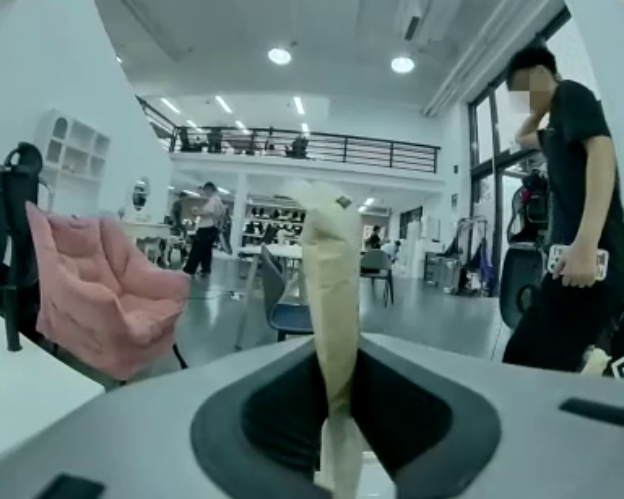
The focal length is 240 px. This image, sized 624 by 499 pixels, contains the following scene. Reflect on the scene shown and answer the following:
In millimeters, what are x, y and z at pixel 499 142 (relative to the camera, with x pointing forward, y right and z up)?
(3613, 3585, 1967)

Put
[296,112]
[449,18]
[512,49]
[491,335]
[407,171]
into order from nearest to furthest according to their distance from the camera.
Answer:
[491,335] < [512,49] < [449,18] < [407,171] < [296,112]

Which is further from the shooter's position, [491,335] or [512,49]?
[512,49]

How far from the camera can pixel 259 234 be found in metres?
6.048

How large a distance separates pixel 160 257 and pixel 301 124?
5.227 meters

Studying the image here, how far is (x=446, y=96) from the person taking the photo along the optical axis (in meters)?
4.649

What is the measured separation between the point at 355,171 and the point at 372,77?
2591 millimetres

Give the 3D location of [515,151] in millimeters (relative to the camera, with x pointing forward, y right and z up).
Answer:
(3042, 3357, 1520)

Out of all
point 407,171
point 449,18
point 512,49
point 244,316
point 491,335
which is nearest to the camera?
point 244,316

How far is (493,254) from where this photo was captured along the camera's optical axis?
3776 millimetres

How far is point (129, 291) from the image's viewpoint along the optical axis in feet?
3.899

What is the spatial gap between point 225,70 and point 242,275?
5554mm

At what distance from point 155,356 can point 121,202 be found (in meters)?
3.325

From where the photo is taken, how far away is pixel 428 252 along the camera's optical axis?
5.513 meters

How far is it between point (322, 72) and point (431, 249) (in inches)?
210.74

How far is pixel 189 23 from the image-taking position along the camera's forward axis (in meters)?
4.008

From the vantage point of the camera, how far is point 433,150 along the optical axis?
5706 mm

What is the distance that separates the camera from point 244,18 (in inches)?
155.54

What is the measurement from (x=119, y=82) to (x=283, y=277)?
3.741m

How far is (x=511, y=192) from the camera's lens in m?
3.632

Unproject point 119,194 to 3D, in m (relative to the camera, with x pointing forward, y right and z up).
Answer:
(3.152, -2.930, 0.745)

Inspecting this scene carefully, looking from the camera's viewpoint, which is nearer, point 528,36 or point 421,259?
point 528,36
